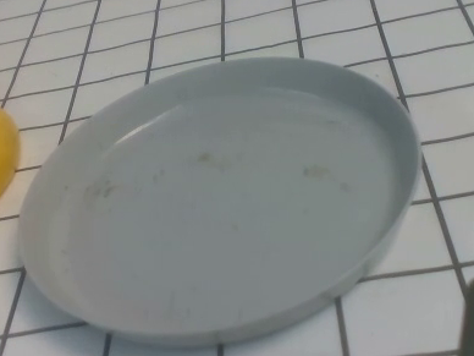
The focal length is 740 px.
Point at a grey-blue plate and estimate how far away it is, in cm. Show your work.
Position in the image: (218, 201)
Endpoints: (18, 232), (417, 175)
Size in the image = sqrt((417 - 18)^2 + (232 - 175)^2) = 403 px
True size: about 18.4 cm
Distance = focal length * true size / size in the image = 740 * 18.4 / 403 = 33.8 cm
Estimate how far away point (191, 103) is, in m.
0.419
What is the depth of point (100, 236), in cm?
36.0
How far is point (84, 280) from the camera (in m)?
0.340
